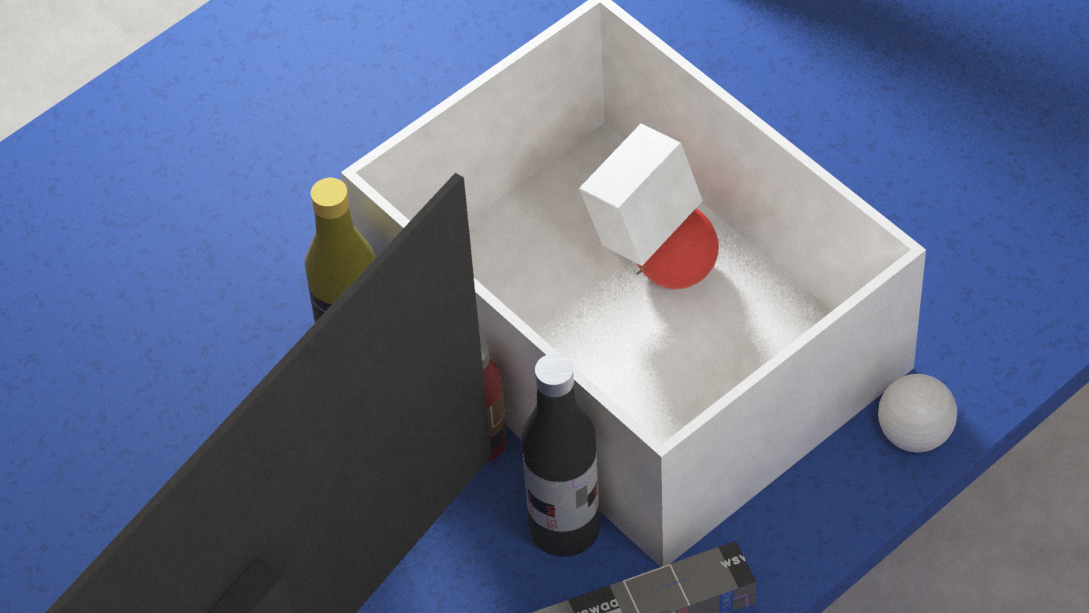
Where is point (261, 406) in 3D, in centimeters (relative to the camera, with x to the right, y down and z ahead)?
(-19.7, 7.0, 206.0)

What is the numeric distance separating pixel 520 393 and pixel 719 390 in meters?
0.191

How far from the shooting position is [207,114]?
2790 mm

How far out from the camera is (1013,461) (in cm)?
326.3

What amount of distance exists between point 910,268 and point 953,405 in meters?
0.133

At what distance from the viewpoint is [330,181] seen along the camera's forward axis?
7.998 ft

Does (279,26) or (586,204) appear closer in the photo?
(586,204)

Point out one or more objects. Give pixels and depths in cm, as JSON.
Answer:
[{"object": "box", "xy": [641, 194], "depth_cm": 252.1}, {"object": "bottle", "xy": [560, 464], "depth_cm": 237.2}]

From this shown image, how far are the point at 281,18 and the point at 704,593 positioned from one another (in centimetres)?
78.1

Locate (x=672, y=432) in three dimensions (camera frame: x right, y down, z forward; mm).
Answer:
(110, 109, 2550)

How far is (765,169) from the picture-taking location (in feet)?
8.420

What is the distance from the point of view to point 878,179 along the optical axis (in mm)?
2711

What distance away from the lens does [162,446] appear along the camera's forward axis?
256.7 cm

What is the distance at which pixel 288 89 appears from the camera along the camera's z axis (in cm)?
280.5

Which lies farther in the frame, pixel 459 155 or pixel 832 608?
pixel 832 608

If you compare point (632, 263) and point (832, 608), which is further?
point (832, 608)

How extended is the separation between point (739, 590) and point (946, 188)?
0.488m

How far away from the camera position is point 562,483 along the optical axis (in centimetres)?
239.3
